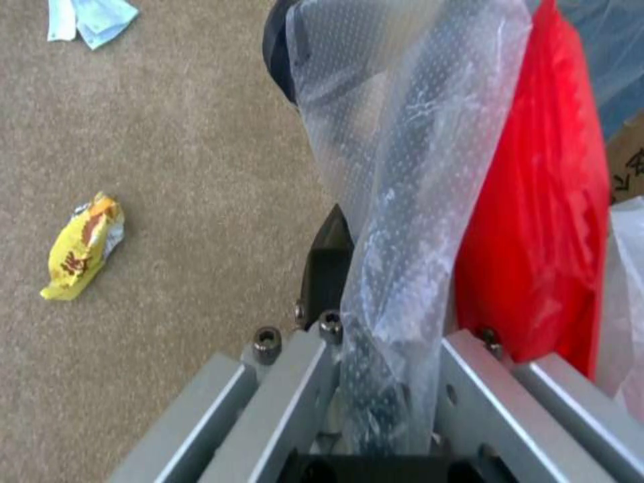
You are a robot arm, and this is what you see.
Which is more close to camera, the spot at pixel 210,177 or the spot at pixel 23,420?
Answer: spot at pixel 23,420
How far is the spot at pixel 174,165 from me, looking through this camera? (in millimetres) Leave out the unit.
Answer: 425
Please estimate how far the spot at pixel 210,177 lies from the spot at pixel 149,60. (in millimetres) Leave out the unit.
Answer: 181
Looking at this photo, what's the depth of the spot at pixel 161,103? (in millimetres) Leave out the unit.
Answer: 454
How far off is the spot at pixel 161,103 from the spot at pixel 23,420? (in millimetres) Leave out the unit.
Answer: 317
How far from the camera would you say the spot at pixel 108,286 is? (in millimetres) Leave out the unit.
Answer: 367
